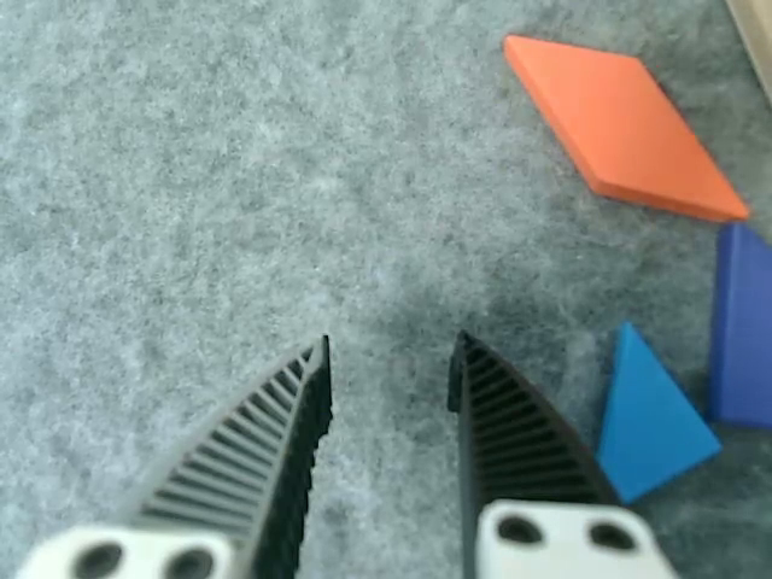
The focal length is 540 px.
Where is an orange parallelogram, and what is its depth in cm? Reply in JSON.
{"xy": [636, 153], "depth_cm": 13.4}
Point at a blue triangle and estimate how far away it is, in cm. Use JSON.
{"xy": [655, 437], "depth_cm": 12.6}
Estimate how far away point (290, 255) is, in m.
0.16
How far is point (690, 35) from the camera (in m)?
0.14
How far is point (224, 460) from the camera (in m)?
0.09
